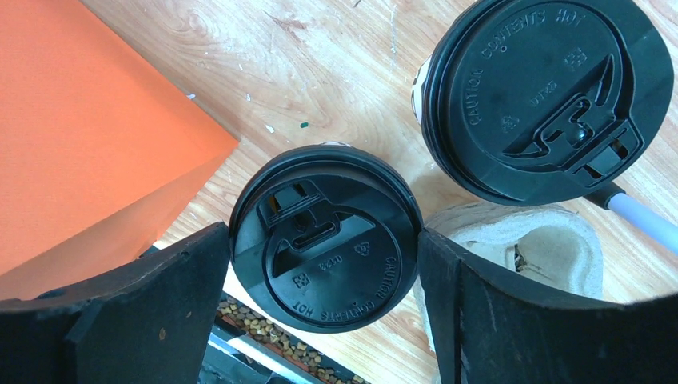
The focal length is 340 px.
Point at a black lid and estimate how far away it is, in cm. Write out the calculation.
Pixel: (325, 219)
Endpoints: (313, 331), (335, 146)
Size in pixels = √((335 - 313)² + (331 - 146)²) = 186 px
True size ≈ 8.3 cm
Distance from the camera = focal length × true size / size in pixels = 340 × 8.3 / 186 = 15.2 cm
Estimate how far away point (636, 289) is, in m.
0.280
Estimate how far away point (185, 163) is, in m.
0.177
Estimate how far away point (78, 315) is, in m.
0.064
